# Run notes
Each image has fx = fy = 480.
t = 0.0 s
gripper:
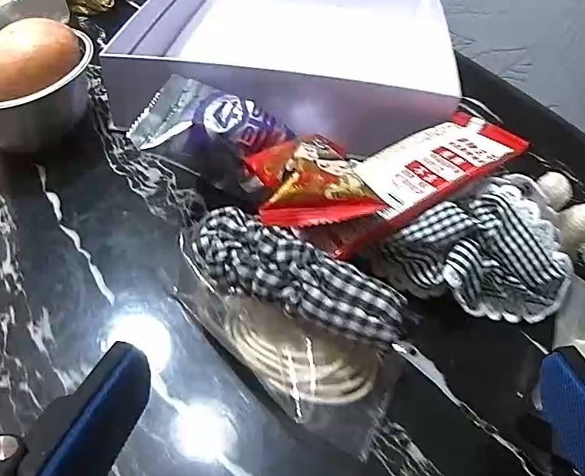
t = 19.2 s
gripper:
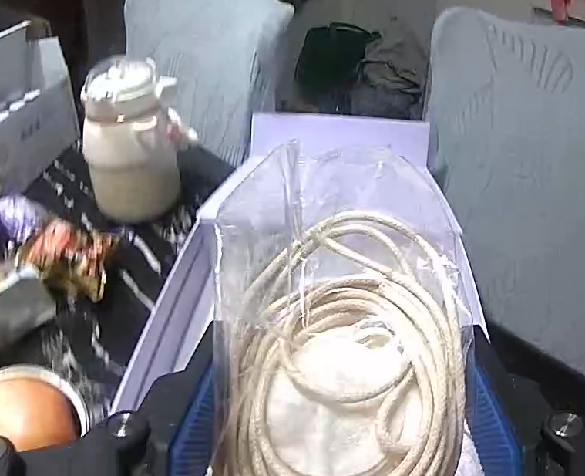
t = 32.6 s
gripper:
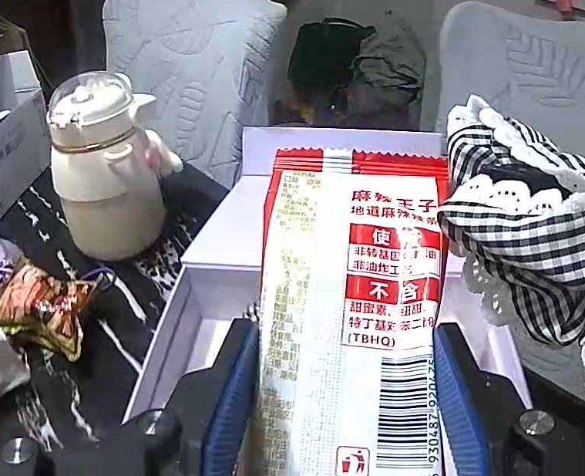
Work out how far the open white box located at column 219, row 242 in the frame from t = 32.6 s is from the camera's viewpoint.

36.5 cm.

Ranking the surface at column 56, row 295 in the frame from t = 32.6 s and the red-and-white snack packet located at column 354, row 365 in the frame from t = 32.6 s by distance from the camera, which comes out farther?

The surface at column 56, row 295 in the frame from t = 32.6 s.

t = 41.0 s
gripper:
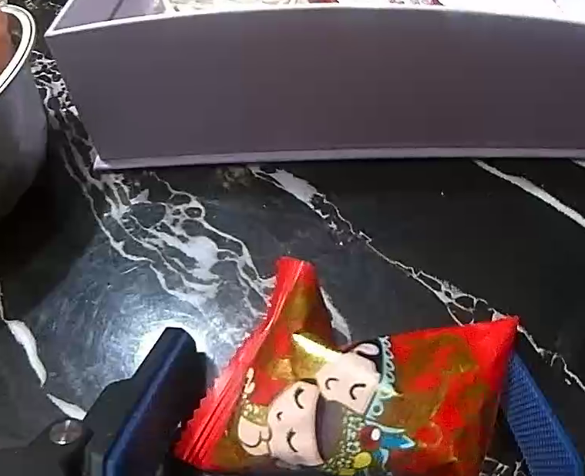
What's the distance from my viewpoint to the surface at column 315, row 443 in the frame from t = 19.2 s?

10.0 cm.

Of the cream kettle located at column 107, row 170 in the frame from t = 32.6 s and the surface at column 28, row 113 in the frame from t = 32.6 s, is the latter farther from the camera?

Yes.

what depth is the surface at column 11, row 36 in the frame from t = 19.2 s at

53.2 cm.

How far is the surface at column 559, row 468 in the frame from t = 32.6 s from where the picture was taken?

6.3 cm.

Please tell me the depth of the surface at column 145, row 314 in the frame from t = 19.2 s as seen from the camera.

38.8 cm.

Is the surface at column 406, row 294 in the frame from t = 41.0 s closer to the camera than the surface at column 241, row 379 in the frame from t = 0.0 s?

Yes.

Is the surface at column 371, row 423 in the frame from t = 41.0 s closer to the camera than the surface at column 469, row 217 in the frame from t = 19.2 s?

Yes.

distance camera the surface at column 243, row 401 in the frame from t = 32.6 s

10.2 cm.

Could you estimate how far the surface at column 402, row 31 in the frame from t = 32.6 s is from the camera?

191.4 cm.

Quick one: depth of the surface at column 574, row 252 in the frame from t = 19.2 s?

50.3 cm.

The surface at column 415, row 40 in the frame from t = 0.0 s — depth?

38.9 cm.

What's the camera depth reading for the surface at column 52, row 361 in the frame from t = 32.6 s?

33.4 cm.

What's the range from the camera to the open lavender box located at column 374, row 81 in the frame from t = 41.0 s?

13.1 cm.

